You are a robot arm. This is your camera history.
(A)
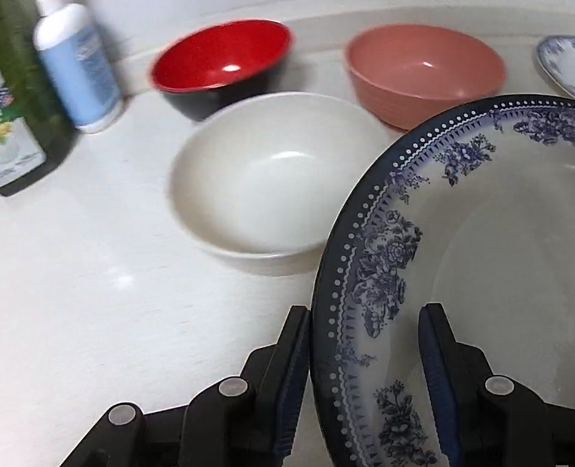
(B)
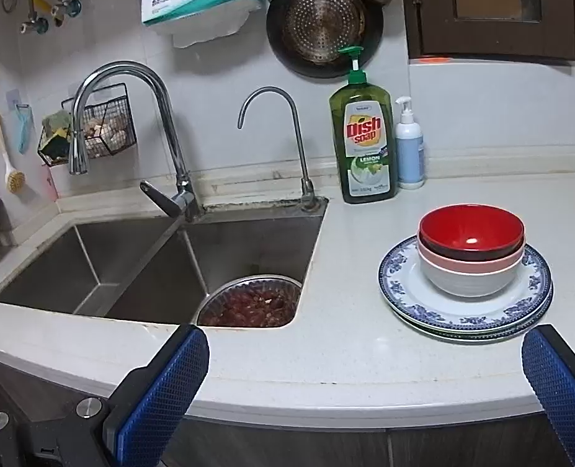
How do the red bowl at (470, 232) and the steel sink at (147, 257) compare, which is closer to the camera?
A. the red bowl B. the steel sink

A. the red bowl

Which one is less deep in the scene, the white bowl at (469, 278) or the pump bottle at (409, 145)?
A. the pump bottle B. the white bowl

B. the white bowl

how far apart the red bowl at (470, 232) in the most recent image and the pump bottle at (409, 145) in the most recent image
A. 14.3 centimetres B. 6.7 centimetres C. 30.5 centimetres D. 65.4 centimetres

C. 30.5 centimetres

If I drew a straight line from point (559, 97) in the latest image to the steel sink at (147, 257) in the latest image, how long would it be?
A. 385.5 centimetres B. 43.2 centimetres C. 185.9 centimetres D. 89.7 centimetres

D. 89.7 centimetres

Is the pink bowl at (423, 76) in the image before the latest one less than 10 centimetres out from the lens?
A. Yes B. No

B. No

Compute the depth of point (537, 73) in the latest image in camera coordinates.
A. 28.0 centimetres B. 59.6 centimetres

B. 59.6 centimetres

